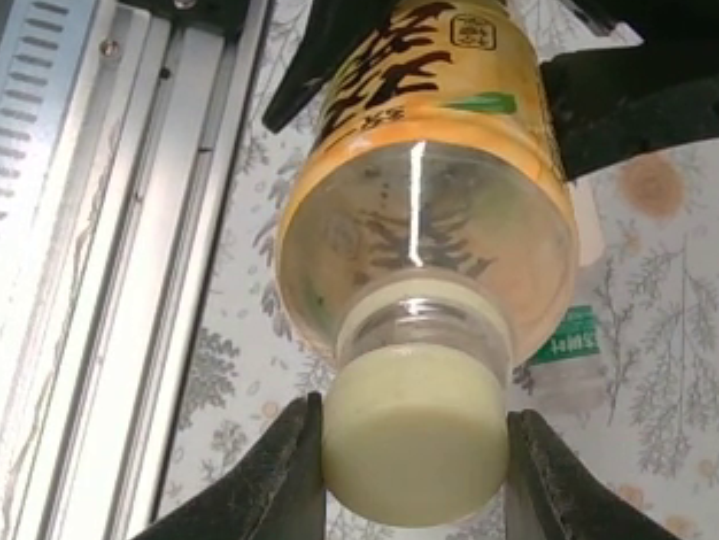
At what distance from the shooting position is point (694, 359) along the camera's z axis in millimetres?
544

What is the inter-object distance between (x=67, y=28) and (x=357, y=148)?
392 millimetres

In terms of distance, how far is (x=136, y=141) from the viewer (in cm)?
50.2

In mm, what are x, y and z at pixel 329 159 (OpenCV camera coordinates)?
(-5, -21, 172)

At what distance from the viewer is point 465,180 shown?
164 mm

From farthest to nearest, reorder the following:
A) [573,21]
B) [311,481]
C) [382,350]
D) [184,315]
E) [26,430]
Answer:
1. [573,21]
2. [184,315]
3. [26,430]
4. [382,350]
5. [311,481]

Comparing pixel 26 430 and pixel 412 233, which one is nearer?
pixel 412 233

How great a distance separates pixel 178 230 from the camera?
0.495 m

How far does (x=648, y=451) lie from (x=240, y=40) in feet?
1.117

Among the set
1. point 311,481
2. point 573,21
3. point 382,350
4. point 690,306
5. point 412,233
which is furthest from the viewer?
point 573,21

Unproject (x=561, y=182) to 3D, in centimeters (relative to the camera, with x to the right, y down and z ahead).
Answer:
(4.0, -1.7, 17.6)

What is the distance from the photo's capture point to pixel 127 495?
452 mm

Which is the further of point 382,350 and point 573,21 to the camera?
point 573,21

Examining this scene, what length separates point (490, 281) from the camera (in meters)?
0.164

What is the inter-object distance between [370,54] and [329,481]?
121mm

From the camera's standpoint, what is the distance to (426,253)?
161 mm

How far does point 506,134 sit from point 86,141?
0.371 metres

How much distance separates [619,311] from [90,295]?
0.303 meters

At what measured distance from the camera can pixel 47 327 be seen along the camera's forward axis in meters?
0.466

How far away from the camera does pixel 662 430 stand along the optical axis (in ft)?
1.726

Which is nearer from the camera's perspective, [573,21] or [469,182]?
[469,182]

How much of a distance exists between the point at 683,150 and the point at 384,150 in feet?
1.540

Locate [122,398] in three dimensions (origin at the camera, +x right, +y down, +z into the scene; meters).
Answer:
(-0.119, 0.065, 0.464)
